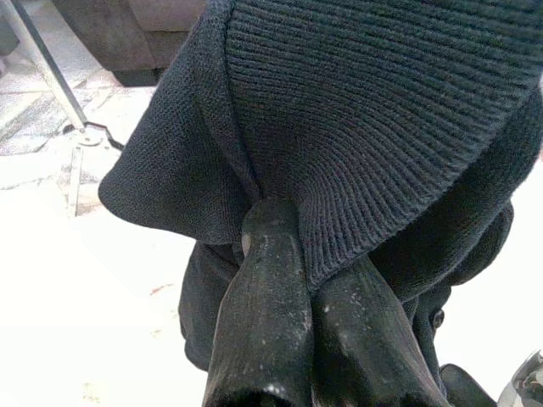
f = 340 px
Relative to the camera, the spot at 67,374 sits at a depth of 69.7 cm.
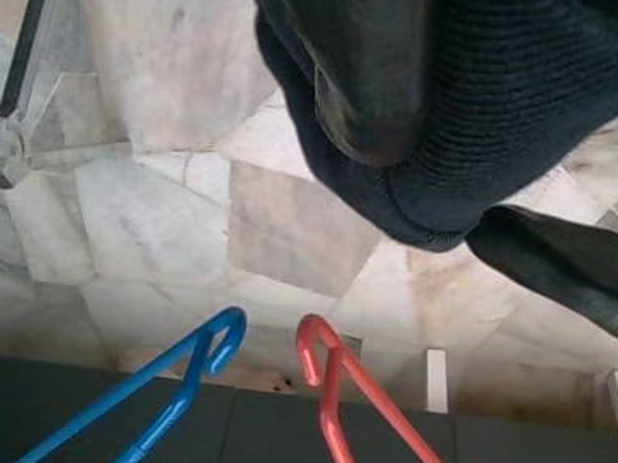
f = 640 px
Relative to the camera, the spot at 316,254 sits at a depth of 118.7 cm.
